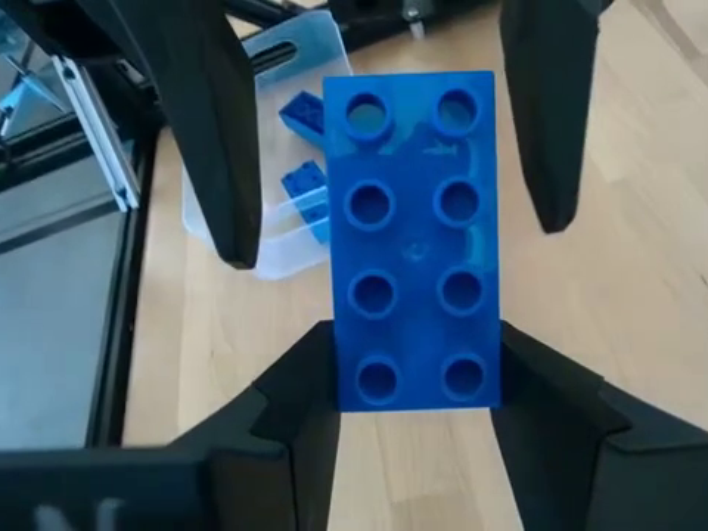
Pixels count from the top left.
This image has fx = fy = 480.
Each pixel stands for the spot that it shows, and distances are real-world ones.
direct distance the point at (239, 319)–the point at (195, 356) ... 42 millimeters.
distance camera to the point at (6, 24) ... 1889 millimeters.
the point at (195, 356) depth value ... 360 millimeters.
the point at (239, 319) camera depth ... 362 millimeters.
